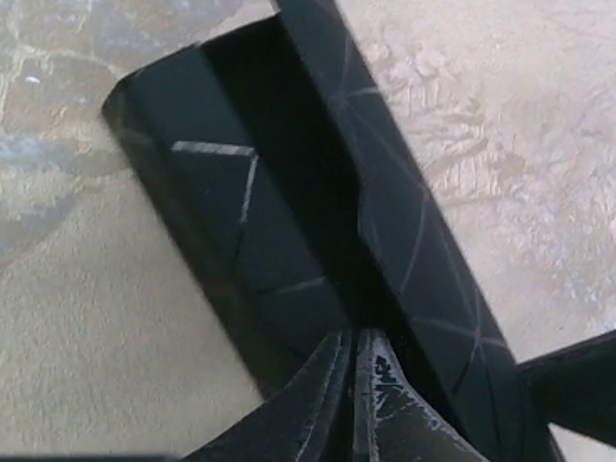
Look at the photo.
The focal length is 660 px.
What's the camera depth reading for point [516, 390]?
About 167 millimetres.
What's the camera depth reading for point [99, 133]?
About 169 millimetres.
What's the camera depth reading for point [101, 189]?
About 166 millimetres.
What's the camera depth reading for point [234, 183]?
About 158 millimetres.
What's the camera depth reading for point [26, 86]?
About 161 millimetres.
